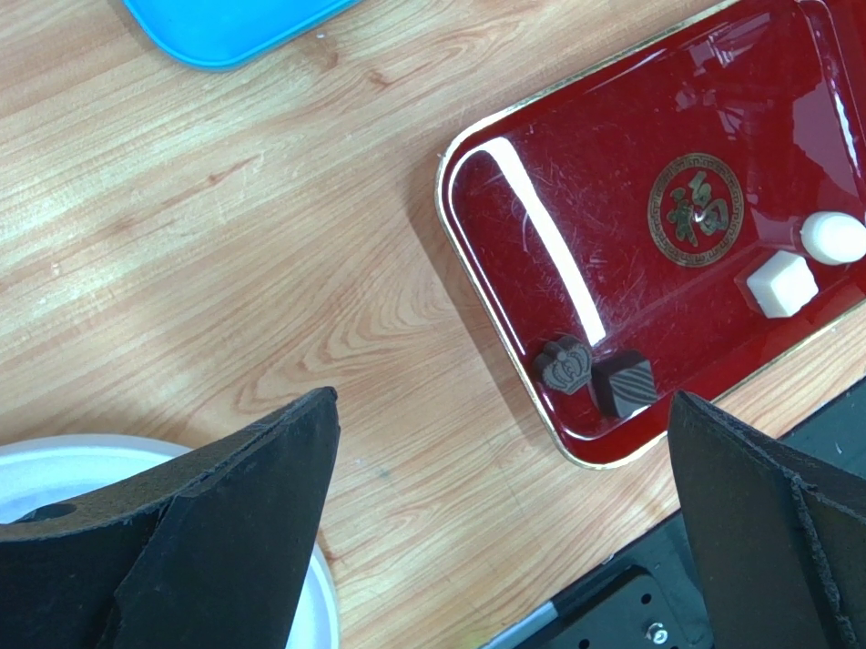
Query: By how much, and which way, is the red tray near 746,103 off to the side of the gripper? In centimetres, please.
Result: Right by 11.8 centimetres
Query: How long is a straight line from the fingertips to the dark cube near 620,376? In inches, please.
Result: 5.4 inches
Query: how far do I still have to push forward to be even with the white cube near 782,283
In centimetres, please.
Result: 12.8 centimetres
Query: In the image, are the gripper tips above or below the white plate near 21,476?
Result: Above
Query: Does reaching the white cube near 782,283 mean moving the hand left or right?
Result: Right
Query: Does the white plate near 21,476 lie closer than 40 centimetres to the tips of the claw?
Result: Yes
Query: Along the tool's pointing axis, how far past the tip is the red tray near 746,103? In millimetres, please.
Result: 193 millimetres
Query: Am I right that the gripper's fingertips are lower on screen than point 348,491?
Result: No
